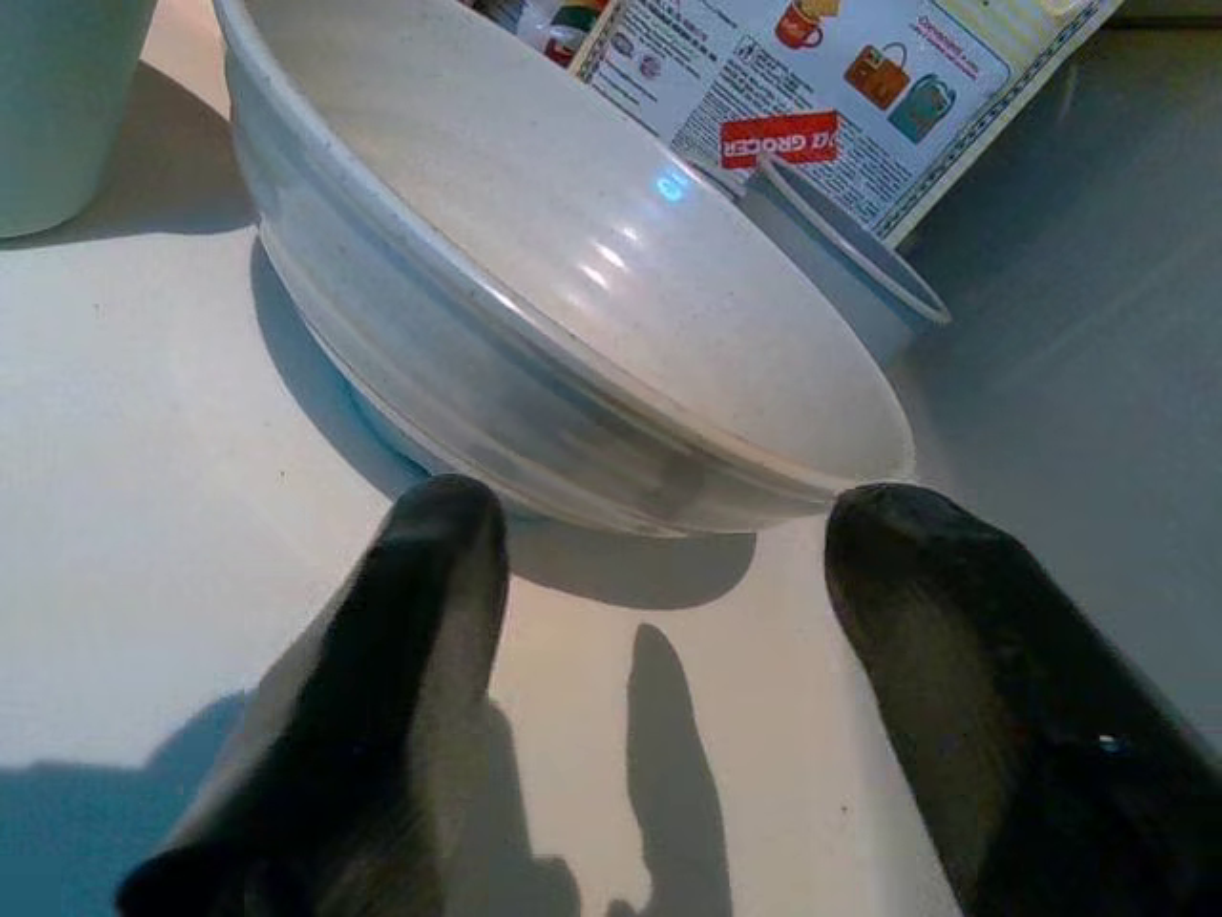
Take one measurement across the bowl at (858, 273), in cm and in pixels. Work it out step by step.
Actual size ≈ 7.4 cm
Edges: (760, 163), (916, 337)
Size in pixels = √((916 - 760)² + (337 - 163)²) = 234 px
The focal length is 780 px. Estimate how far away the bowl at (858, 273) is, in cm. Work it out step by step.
Depth = focal length × actual size / size in pixels = 780 × 7.4 / 234 = 24.7 cm
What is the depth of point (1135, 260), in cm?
24.0
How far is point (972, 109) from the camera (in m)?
0.273
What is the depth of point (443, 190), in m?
0.207
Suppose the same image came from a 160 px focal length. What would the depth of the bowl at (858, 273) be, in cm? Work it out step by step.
Depth = focal length × actual size / size in pixels = 160 × 7.4 / 234 = 5.1 cm
